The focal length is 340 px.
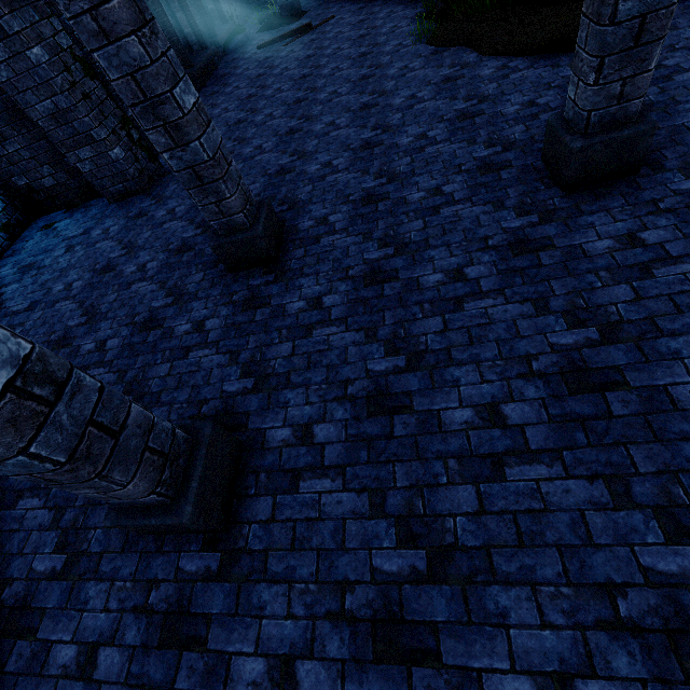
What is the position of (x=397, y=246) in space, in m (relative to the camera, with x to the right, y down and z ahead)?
(0.60, -1.13, 3.95)

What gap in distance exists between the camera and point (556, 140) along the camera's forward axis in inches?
140

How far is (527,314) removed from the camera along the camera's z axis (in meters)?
2.96

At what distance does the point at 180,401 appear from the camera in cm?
355

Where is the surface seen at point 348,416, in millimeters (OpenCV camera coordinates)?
(32, 603, 2902)

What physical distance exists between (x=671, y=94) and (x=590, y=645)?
567cm

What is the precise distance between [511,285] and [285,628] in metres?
3.19

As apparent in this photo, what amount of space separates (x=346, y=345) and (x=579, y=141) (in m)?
2.92

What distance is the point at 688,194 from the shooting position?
3184 millimetres

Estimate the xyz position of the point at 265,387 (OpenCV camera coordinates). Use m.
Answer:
(-0.77, 0.41, 3.34)

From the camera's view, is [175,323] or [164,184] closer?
[175,323]

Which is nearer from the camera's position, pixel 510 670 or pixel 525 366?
pixel 510 670

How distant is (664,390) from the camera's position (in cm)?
233

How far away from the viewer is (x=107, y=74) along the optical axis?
2926 mm

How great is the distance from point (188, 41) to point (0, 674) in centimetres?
1474

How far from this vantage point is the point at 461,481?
7.79 ft

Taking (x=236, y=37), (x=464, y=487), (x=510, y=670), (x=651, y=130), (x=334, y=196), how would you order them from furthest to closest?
(x=236, y=37) > (x=334, y=196) > (x=651, y=130) > (x=464, y=487) > (x=510, y=670)

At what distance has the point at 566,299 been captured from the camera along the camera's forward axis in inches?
116

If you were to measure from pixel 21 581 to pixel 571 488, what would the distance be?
4368mm

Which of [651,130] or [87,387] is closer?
[87,387]

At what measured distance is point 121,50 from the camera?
109 inches

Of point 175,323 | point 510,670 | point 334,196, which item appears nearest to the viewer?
point 510,670

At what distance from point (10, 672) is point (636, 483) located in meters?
4.51
